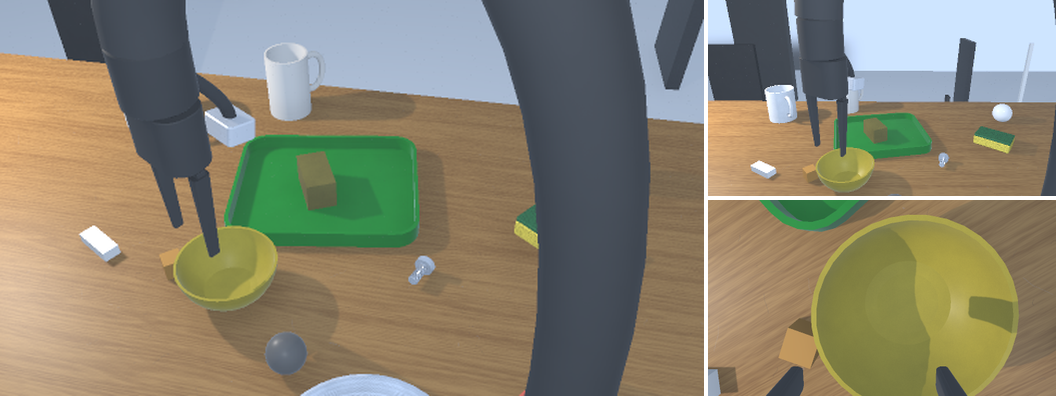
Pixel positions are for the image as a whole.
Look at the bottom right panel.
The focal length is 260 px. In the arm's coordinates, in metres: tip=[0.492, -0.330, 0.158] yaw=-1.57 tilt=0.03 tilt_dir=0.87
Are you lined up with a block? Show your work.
Block: pixel (800, 344)
Where the gripper would land: (876, 326)
Gap right in the image ≈ -0.052 m
Gap up in the image ≈ -0.007 m
Image right, in the arm's axes = (cos(yaw), sin(yaw)) = (cos(-1.57), sin(-1.57)) = (0.001, -1.000)
Image up, in the arm's axes = (-sin(yaw), cos(yaw)) = (1.000, 0.001)
Move = gap right * image right + gap up * image up = -0.052 * (0.001, -1.000) + (-0.007) * (1.000, 0.001) = (-0.007, 0.052) m
Target = tip + move = (0.492, -0.330) + (-0.007, 0.052) = (0.485, -0.278) m
Length of the move = sqrt((-0.007)^2 + 0.052^2) = 0.052 m
Lined up (within 0.02 m)? 0.052 >= 0.02, so no
